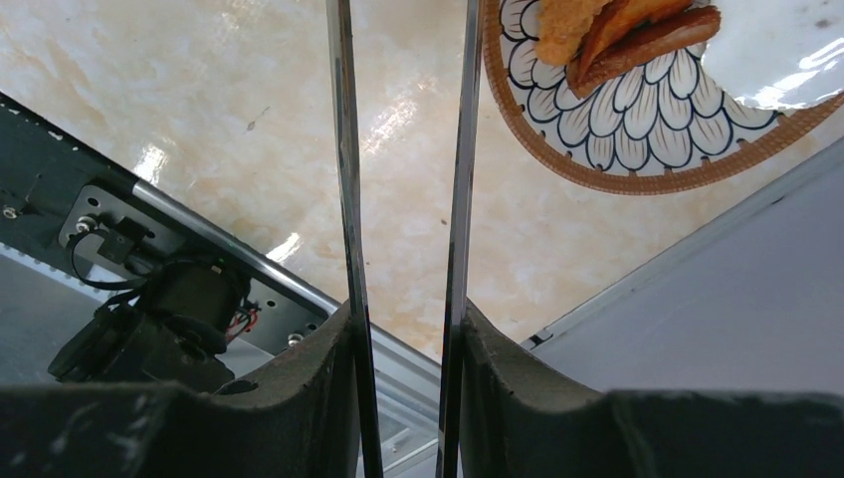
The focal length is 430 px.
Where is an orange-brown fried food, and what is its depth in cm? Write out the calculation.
Position in the image: (690, 27)
Endpoints: (636, 31), (649, 60)
Size in the image = sqrt((649 - 636)^2 + (60 - 31)^2) = 32 px
Actual size: about 1.6 cm
Depth = focal length * actual size / size in the image = 430 * 1.6 / 32 = 21.5 cm
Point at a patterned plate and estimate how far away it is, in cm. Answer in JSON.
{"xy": [658, 136], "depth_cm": 25.7}
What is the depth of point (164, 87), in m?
0.26
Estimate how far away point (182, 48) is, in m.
0.24
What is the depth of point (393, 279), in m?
0.35
